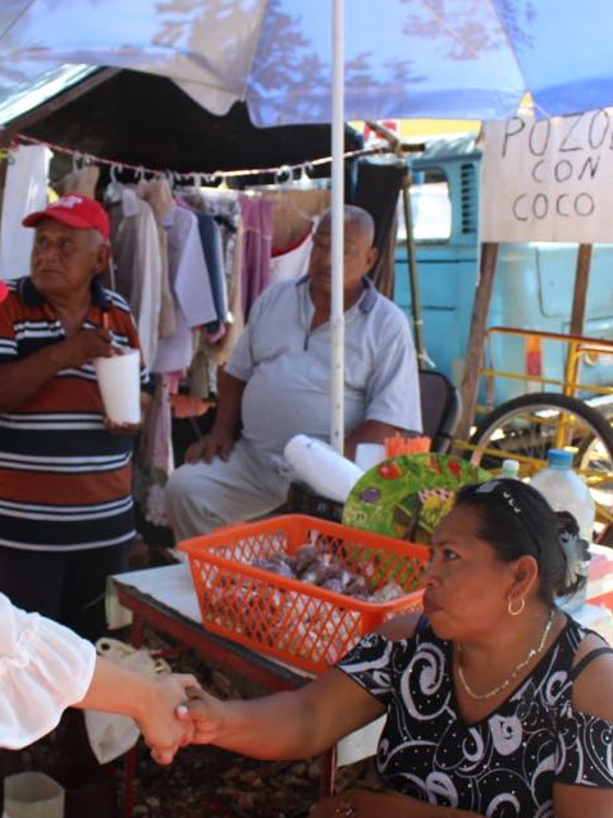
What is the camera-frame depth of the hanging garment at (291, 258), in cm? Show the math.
Edges: (311, 230), (271, 282)
True size parallel to the image plane ≈ 40.8 cm
Size in the image = √((311 - 271)² + (282 - 230)²) = 66 px
Focal length ≈ 980 px
Depth = focal length × true size / size in the image = 980 × 40.8 / 66 = 605.8 cm
